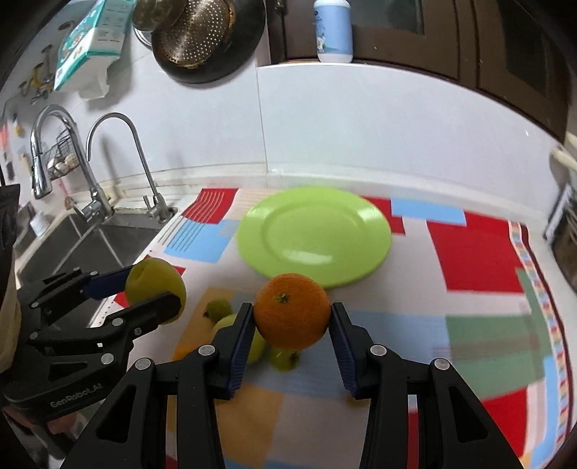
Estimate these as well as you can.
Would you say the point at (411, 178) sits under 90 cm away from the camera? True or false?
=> True.
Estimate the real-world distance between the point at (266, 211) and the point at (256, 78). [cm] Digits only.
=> 23.5
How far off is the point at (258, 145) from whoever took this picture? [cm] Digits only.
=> 38.0
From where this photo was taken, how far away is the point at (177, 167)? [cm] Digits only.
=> 44.5
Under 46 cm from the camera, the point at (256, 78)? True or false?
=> True.
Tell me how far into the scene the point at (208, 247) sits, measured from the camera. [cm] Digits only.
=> 32.4
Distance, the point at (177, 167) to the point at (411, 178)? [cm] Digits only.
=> 49.8
